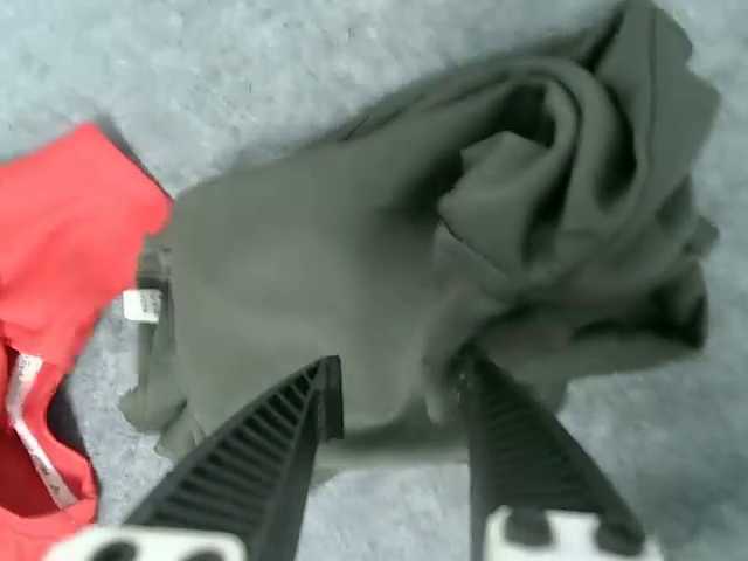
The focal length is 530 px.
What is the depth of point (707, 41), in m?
0.205
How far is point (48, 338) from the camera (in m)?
0.251
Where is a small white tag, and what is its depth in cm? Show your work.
Position in the image: (143, 306)
Edges: (142, 289), (142, 323)
Apparent size = 323 - 289 = 34 px
Actual size ≈ 1.7 cm
Depth = focal length * actual size / apparent size = 530 * 1.7 / 34 = 26.5 cm
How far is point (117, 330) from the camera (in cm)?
26.5
